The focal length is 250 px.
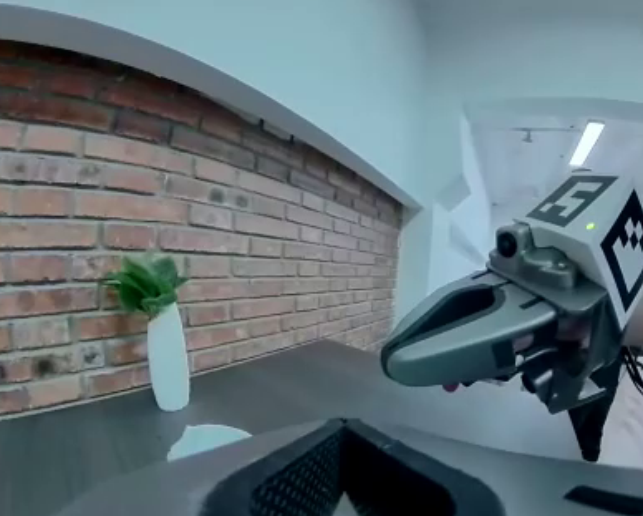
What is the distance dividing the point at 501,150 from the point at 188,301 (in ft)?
13.492

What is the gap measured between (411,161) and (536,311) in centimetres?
127.8

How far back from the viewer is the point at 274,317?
747 millimetres

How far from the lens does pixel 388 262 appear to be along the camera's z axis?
135.4 cm

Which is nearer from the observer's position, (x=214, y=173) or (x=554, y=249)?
(x=554, y=249)

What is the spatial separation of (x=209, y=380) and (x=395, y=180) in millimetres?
1014

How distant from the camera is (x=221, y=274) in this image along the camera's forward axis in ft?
2.022

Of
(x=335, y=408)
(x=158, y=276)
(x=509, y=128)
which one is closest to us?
(x=158, y=276)

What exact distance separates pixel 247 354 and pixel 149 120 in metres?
0.624

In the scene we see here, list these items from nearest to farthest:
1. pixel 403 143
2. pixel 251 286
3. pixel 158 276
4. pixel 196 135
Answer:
pixel 158 276
pixel 196 135
pixel 251 286
pixel 403 143

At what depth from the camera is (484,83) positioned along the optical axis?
1247 mm

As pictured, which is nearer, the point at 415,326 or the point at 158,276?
the point at 415,326

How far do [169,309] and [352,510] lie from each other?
1.396 feet

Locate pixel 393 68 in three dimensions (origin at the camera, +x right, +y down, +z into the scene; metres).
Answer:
(0.320, -0.918, 1.058)

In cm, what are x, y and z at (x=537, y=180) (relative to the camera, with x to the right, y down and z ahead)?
(367.3, -150.9, 345.6)

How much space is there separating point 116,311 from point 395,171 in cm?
108.4

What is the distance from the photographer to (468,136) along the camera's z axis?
1432 mm

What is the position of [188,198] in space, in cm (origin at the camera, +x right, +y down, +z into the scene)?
(-30.4, -14.2, 55.0)

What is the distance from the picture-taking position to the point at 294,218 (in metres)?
0.806

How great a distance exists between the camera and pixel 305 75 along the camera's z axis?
2.067ft

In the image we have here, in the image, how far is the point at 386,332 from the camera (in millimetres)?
1388

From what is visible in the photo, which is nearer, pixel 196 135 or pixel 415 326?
pixel 415 326

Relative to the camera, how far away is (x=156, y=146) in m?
0.487
